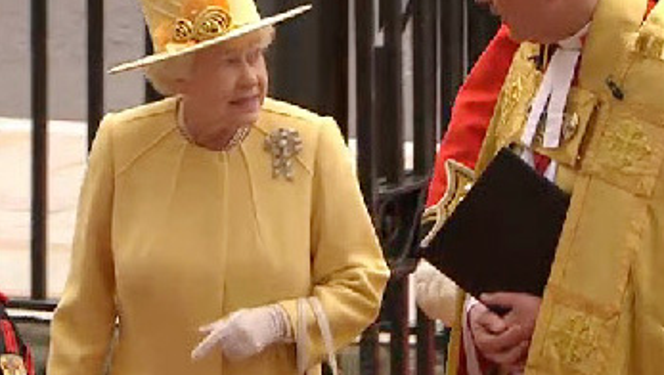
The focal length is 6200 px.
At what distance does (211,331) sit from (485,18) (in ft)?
13.8

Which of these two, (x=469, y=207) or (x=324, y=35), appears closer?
(x=469, y=207)

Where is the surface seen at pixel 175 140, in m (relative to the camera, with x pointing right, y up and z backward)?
(-0.33, 0.10, -13.01)

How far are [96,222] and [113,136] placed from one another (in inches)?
7.3

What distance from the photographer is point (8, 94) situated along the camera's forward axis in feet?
96.0

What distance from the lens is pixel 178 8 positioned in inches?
509

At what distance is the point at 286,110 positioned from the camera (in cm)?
1313

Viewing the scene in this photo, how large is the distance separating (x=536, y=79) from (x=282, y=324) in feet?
3.35

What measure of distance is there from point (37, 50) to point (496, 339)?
5026 mm

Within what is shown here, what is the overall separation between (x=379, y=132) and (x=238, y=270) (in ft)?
7.99

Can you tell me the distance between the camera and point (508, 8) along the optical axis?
11559 millimetres

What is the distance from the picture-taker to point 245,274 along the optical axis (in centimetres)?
1288

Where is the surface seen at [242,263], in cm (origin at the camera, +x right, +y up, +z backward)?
(-19, -16, -1289)

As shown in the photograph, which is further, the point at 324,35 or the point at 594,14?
the point at 324,35

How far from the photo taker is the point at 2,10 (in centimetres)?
3233

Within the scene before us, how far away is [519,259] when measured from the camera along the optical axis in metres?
11.7

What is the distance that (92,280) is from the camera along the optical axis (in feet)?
42.7

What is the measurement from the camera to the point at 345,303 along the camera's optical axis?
12.9m

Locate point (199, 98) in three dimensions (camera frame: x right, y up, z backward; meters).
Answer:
(-0.27, 0.18, -12.87)

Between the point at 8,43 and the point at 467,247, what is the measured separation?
1984 cm
